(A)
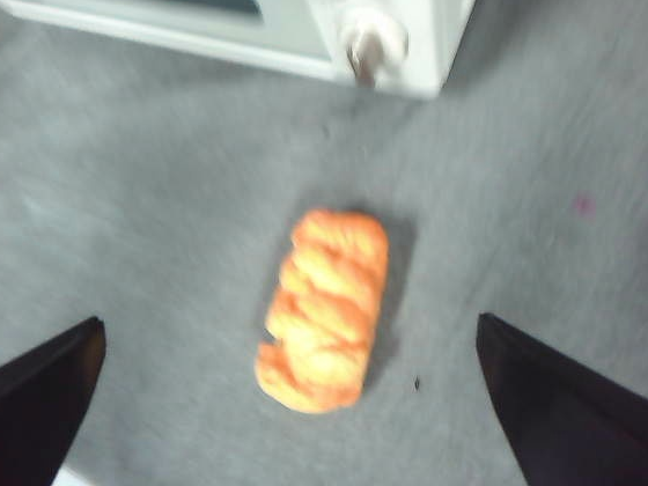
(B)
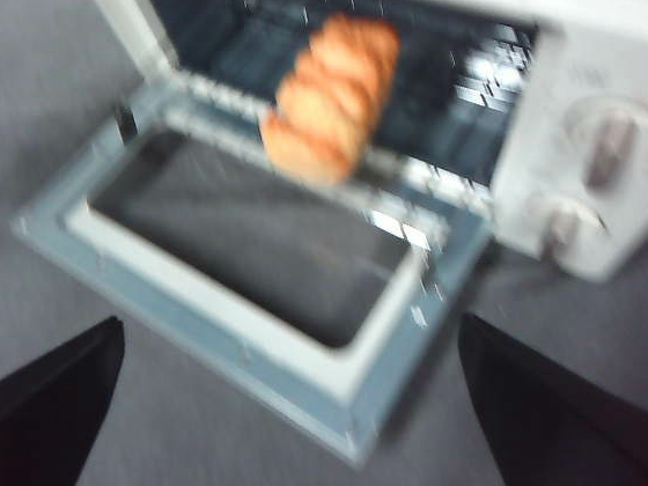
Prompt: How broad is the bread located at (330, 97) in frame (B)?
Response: 0.059 m

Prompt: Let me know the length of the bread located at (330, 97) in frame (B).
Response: 0.103 m

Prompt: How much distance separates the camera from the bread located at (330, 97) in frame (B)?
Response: 0.284 m

